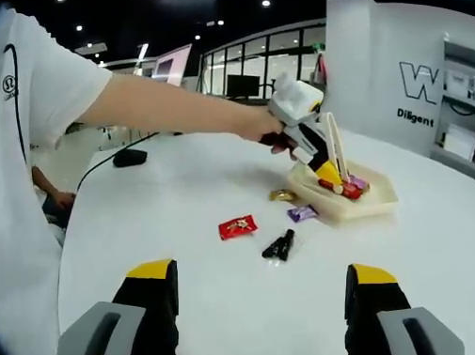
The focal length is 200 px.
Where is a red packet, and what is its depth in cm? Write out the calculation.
Pixel: (239, 226)
Endpoints: (219, 232), (254, 222)
Size in pixels = √((254 − 219)² + (232 − 222)²) = 36 px
True size ≈ 4.5 cm
Depth = focal length × true size / size in pixels = 200 × 4.5 / 36 = 25.0 cm
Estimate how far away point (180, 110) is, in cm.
27.9
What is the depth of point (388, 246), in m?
0.215
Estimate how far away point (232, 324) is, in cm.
13.0
